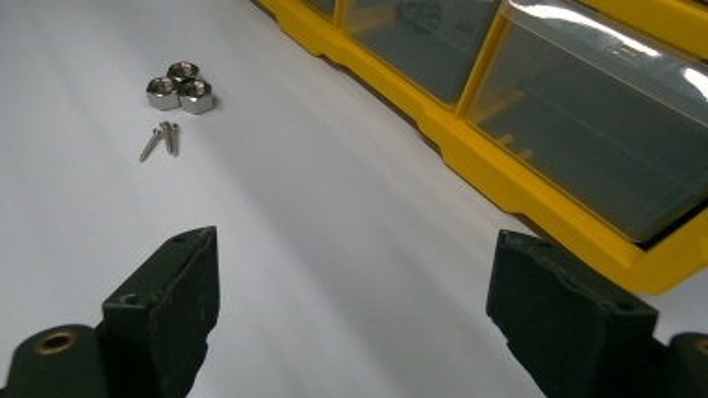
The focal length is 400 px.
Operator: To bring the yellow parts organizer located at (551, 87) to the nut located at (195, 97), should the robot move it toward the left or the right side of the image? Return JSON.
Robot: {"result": "left"}
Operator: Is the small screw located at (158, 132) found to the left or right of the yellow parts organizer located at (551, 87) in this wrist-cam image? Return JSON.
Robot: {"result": "left"}
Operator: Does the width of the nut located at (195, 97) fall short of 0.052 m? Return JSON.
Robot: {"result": true}
